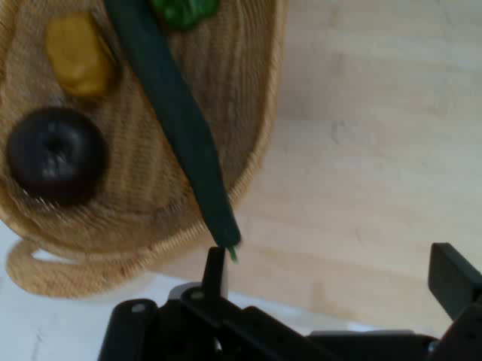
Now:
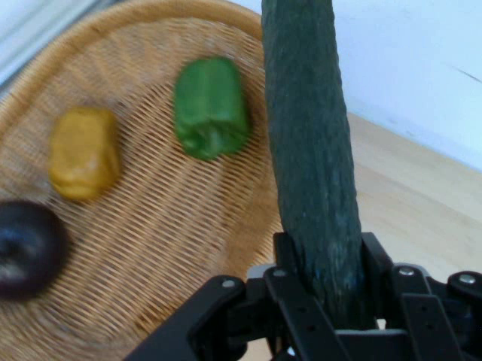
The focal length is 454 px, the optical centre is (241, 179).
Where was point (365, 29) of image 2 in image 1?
out of view
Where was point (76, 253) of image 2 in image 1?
[109, 145]
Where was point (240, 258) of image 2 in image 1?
[254, 97]
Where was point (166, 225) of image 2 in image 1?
hidden
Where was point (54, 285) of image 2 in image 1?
[103, 179]
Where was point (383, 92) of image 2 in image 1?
out of view
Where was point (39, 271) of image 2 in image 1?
[86, 158]
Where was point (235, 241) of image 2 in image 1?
[244, 87]
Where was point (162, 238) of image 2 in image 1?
hidden
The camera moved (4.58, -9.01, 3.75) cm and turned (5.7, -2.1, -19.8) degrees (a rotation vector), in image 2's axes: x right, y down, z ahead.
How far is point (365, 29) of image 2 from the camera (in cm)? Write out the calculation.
Same point in image 1: out of view, so can't triangulate
Depth by eye ≈ 47.5 cm
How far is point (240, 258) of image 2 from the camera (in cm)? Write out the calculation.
Same point in image 1: (254, 97)
Lens distortion: small
Without the rotation = (254, 97) rotated by (-5.7, 2.1, 19.8) degrees = (289, 154)
Disparity in y = 154 - 258 = -104 px
Pixels from centre = 154 - 179 = -25 px
Depth = (focal length · move down - pixels from centre · move ahead) / disparity = (454 · (-9.01) - (-25) · 3.75) / (-104) = (-4090.54 - (-93.75)) / (-104) = -3996.79 / (-104) = 38.4 cm
